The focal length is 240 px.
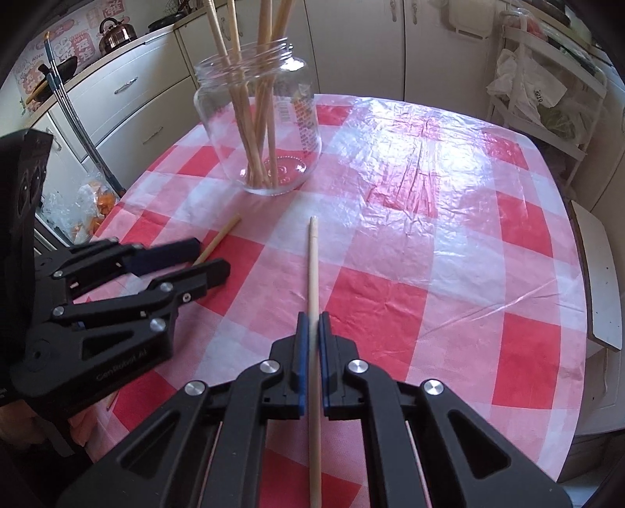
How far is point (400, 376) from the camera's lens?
10.7cm

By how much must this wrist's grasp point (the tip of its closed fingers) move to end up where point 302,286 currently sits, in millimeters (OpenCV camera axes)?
(-8, -22, 14)

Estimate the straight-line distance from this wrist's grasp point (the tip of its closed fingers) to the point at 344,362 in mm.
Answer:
47

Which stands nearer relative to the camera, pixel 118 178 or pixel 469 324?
pixel 469 324

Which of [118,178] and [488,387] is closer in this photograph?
[488,387]

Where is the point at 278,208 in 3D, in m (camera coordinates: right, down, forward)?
(-0.027, -0.041, 0.181)

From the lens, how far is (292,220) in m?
0.172

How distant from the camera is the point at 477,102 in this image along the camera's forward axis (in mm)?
589

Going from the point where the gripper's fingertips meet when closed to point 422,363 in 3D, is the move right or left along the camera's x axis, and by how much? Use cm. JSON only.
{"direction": "right", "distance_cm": 5.6}

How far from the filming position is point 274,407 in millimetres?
66

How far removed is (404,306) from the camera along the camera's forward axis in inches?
5.01

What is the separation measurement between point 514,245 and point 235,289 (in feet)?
0.662

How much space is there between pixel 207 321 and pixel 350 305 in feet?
0.292

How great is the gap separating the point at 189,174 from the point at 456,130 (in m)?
0.308

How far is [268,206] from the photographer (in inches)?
7.22

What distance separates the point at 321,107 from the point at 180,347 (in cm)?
31.0

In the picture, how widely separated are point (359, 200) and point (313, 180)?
4.5 centimetres

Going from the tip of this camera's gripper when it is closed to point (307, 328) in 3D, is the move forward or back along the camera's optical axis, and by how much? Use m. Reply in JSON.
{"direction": "back", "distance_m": 0.019}

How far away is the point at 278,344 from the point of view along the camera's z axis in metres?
0.097

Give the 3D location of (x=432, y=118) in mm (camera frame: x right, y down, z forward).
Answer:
(144, -175, 230)

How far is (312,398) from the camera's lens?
10.7 centimetres

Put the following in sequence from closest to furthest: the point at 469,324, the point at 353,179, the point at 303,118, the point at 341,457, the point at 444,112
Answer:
the point at 341,457 → the point at 469,324 → the point at 303,118 → the point at 353,179 → the point at 444,112

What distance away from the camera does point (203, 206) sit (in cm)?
19.7

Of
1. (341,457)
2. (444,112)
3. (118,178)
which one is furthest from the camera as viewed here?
(118,178)

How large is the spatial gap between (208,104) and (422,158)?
183 millimetres

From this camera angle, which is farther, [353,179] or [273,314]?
[353,179]

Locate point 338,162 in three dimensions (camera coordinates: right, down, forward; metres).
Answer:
(0.022, -0.089, 0.202)
